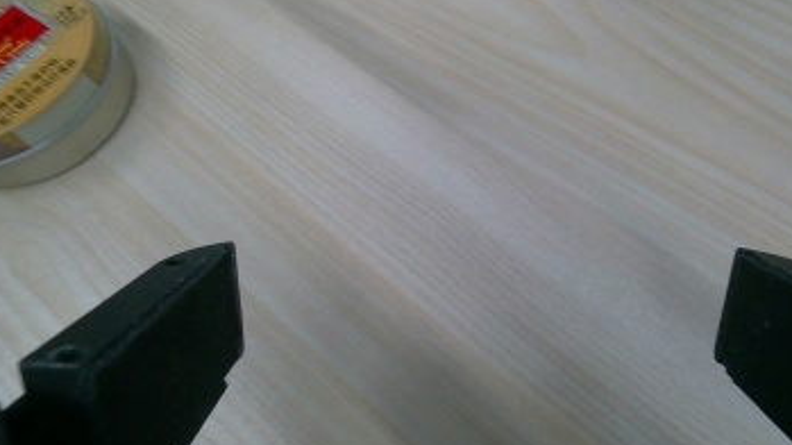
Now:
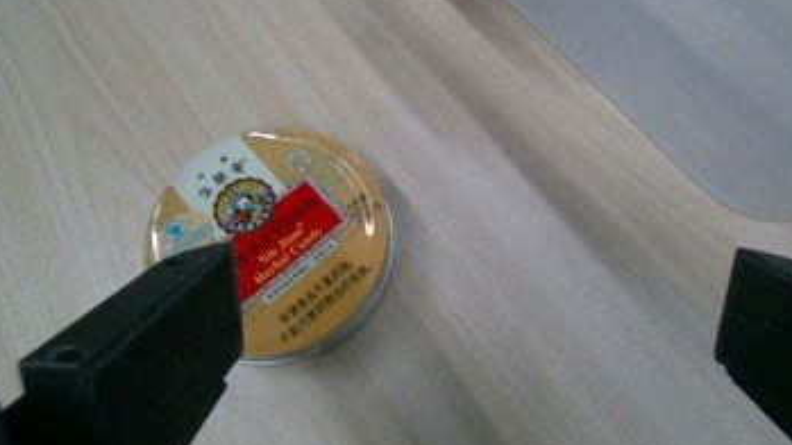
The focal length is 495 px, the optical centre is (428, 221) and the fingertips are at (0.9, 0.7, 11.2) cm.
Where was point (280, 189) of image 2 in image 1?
out of view
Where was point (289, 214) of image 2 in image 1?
out of view
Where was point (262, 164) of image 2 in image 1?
out of view
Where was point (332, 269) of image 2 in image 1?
[40, 66]
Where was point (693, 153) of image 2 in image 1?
out of view
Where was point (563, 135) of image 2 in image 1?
out of view
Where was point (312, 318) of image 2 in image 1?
[21, 108]
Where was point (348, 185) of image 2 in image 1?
[55, 0]
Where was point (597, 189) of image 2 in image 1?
out of view
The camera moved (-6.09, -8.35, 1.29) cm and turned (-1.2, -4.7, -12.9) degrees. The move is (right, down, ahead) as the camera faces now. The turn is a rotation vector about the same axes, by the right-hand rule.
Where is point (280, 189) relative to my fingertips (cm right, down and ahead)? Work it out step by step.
Same point in image 1: out of view, so can't triangulate
Depth ≈ 14.5 cm
Right of the camera = (x - centre x) × depth / focal length = (280 - 428) × 14.5 / 495 = -4.3 cm
Down from the camera = (y - centre y) × depth / focal length = (189 - 221) × 14.5 / 495 = -0.9 cm
From the fingertips = (right, down, depth) - fingertips = (-4.3, -0.9, 14.5) - (0.9, 0.7, 11.2) = (-5.2, -1.6, 3.3) cm
Would the fingertips close on that exact spot? no
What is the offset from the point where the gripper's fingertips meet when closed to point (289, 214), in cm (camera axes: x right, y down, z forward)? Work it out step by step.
Same point in image 1: out of view, so can't triangulate
Depth ≈ 14.2 cm
Right of the camera = (x - centre x) × depth / focal length = (289 - 428) × 14.2 / 495 = -4.0 cm
Down from the camera = (y - centre y) × depth / focal length = (214 - 221) × 14.2 / 495 = -0.2 cm
From the fingertips = (right, down, depth) - fingertips = (-4.0, -0.2, 14.2) - (0.9, 0.7, 11.2) = (-4.9, -0.9, 3.0) cm
Would the fingertips close on that exact spot? no
